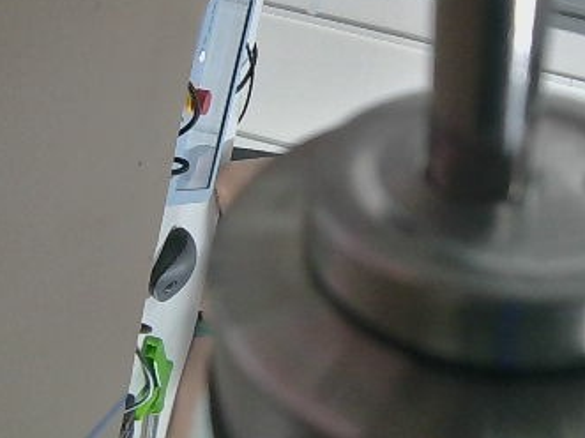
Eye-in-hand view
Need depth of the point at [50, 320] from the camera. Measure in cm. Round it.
50 centimetres
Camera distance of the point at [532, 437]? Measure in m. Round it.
0.10 metres
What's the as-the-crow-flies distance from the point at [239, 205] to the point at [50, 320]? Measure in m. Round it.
0.40 metres
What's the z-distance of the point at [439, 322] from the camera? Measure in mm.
101 millimetres
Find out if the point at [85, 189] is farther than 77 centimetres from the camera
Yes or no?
No
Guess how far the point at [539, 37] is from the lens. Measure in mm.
101 millimetres
